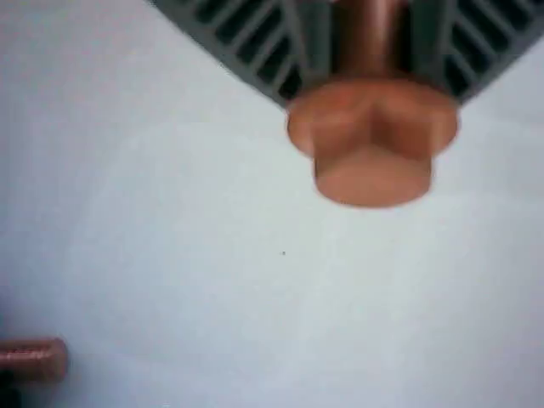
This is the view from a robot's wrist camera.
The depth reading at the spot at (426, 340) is 212 mm.
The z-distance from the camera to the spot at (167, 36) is 180 mm.
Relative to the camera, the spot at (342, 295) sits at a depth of 207 mm.
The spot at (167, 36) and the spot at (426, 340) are 205 mm apart.
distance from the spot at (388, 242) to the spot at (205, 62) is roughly 127 mm
